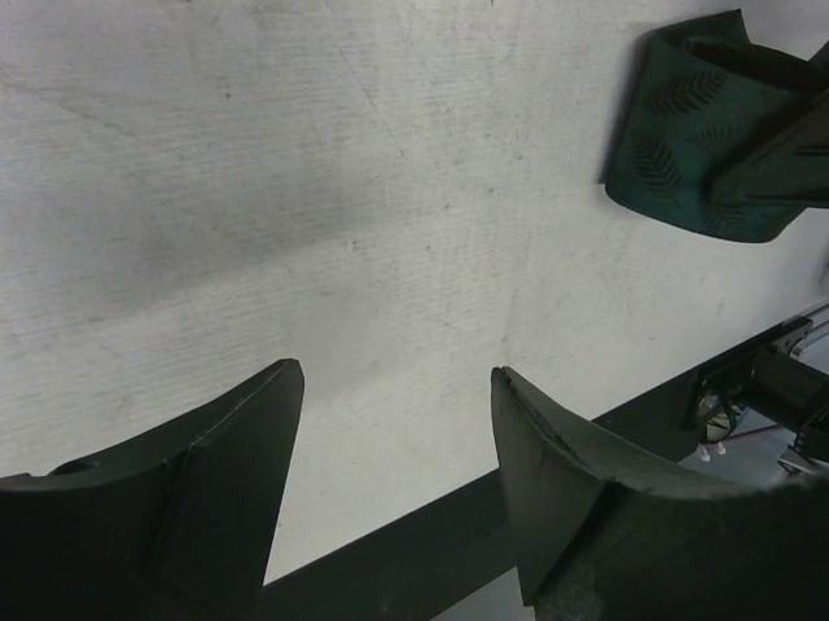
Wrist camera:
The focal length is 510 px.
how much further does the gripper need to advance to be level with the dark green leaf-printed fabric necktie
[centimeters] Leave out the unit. 12.9
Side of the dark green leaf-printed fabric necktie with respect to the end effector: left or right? right
